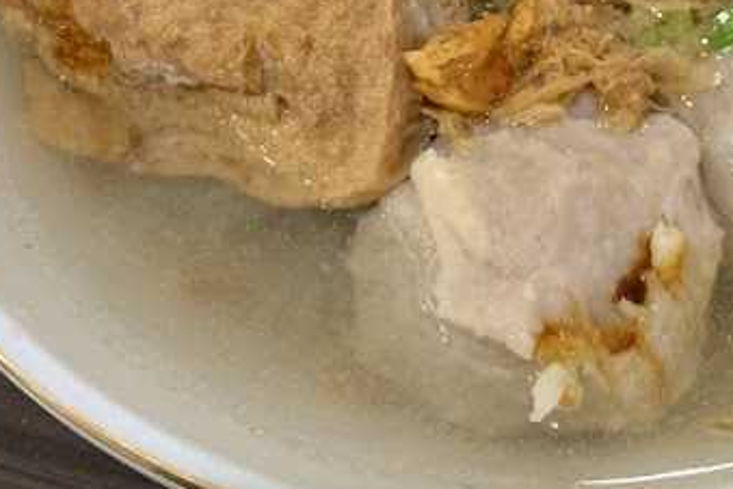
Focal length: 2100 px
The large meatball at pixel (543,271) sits 274 mm from the camera.
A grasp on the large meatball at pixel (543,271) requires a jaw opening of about 48 mm.
